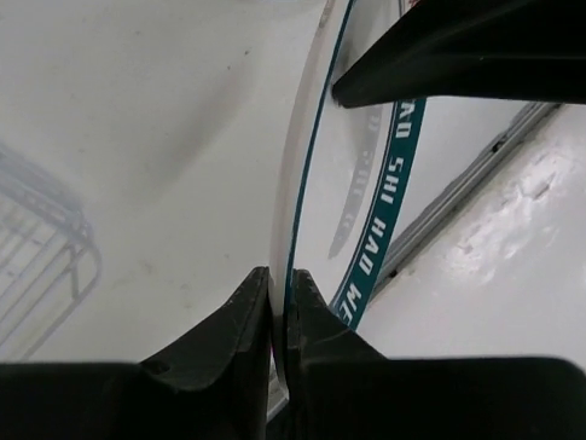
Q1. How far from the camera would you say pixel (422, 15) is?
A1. About 0.111 m

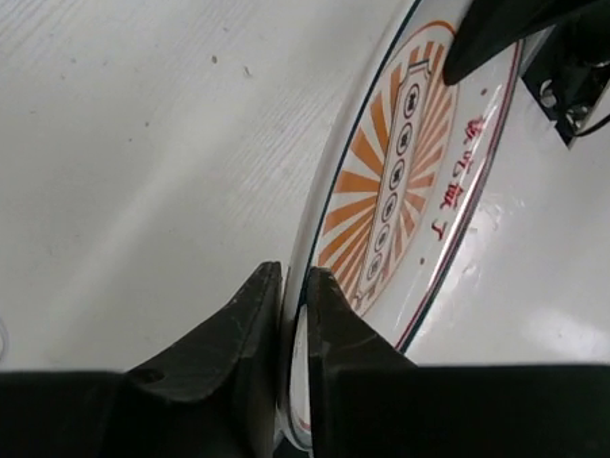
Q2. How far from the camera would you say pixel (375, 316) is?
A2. About 0.215 m

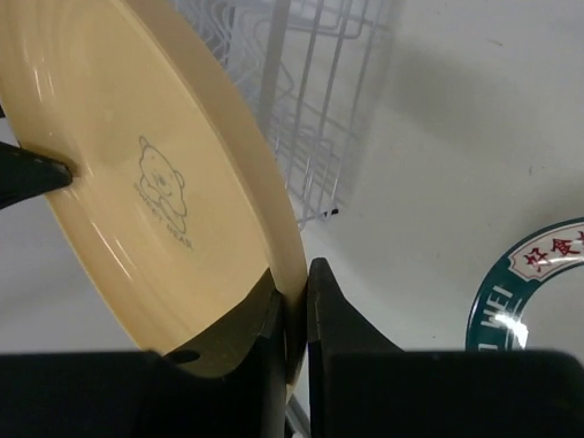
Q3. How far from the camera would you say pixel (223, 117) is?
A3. About 0.103 m

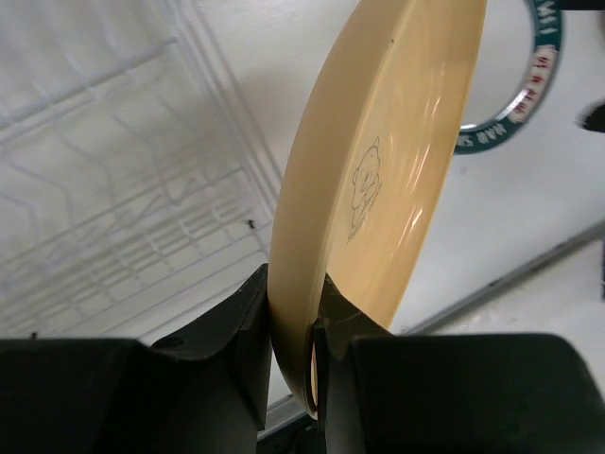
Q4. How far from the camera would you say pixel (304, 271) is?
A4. About 0.090 m

